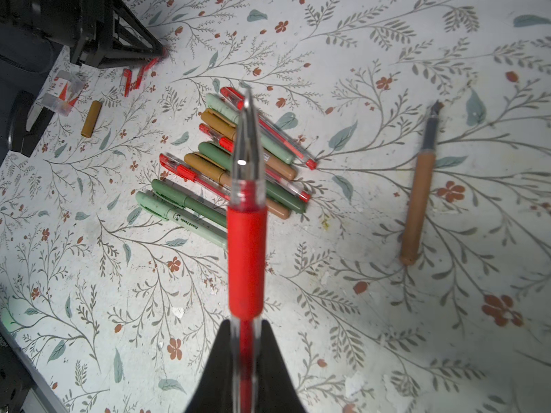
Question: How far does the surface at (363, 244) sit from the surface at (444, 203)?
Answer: ~6.3 centimetres

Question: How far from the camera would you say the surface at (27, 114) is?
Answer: ~35.5 centimetres

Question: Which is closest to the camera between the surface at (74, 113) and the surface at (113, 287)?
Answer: the surface at (113, 287)

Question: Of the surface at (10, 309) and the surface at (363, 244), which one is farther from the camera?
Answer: the surface at (10, 309)

